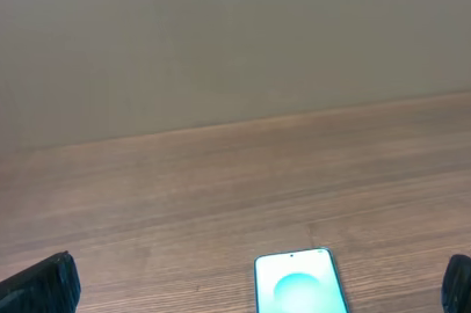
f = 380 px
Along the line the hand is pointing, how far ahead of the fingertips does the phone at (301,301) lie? 0.139 m
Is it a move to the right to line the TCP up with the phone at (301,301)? yes
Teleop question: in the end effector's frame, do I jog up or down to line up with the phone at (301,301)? down
